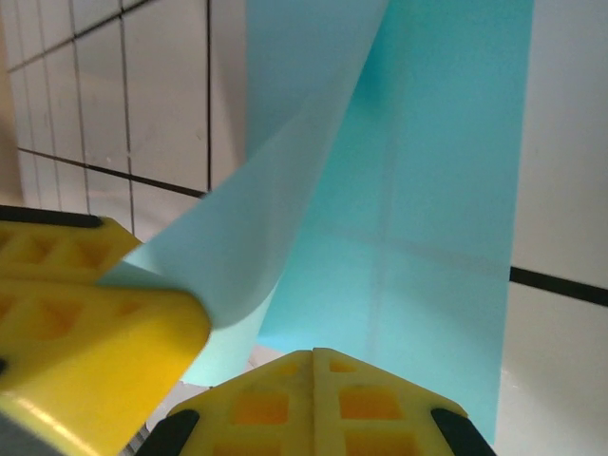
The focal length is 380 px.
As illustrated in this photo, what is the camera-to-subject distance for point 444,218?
0.334ft

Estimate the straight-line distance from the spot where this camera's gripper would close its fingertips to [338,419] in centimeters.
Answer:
3.2

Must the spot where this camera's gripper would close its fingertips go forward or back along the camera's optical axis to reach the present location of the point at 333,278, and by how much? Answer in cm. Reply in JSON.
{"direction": "forward", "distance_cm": 4.1}

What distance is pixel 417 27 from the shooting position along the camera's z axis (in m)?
0.100

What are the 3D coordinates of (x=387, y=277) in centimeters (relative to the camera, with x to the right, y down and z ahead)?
(2.6, 1.4, 11.7)

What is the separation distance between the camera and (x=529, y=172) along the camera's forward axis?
0.086m

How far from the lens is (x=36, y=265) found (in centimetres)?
8.4

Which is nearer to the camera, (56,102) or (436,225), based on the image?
(436,225)

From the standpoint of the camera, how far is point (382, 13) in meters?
0.106

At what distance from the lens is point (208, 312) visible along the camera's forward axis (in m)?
0.090

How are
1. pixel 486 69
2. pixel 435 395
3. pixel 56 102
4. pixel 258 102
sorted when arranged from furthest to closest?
pixel 56 102
pixel 258 102
pixel 486 69
pixel 435 395

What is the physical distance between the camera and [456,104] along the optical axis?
95mm

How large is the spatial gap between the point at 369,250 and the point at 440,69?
0.056 meters

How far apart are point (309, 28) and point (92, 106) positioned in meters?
0.232

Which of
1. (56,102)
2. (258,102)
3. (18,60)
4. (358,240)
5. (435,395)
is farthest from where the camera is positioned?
(18,60)

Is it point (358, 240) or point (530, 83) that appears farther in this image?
point (358, 240)

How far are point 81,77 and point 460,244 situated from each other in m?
0.320

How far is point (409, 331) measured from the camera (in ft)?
0.375

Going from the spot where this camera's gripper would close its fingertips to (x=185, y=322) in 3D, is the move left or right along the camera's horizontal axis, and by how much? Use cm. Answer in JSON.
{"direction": "left", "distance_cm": 2.8}

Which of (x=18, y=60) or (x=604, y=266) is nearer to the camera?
(x=604, y=266)

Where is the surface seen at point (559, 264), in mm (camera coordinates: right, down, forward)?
(58, 7, 84)

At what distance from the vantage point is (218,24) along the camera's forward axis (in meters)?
0.161

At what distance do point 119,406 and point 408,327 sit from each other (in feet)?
0.262

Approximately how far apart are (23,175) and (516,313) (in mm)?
634

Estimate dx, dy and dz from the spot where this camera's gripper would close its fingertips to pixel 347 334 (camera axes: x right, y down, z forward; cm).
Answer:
(1.3, 0.2, 4.0)

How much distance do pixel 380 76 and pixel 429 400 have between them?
0.087 m

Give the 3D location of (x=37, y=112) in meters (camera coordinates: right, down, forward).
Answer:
(-0.299, -0.134, 0.417)
